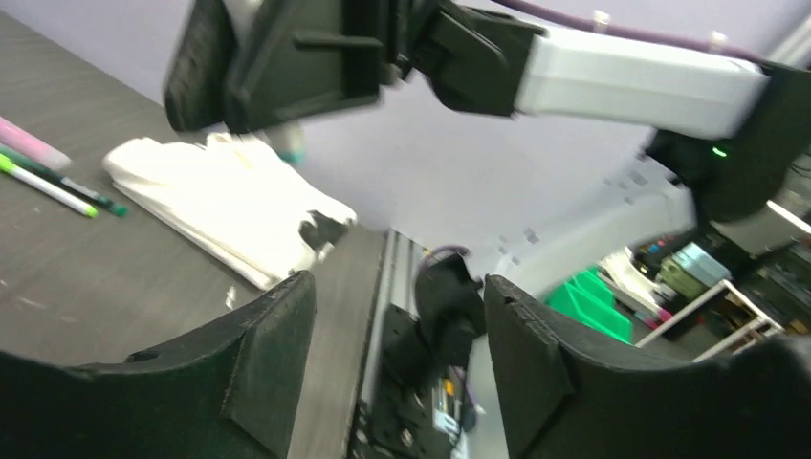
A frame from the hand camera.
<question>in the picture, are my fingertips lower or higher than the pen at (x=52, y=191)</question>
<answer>lower</answer>
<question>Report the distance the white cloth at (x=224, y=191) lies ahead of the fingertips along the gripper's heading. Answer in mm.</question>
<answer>266mm</answer>
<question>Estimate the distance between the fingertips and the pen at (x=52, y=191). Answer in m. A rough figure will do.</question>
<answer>0.39m</answer>
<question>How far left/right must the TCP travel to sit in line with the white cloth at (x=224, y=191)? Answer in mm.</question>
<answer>211mm to the left</answer>
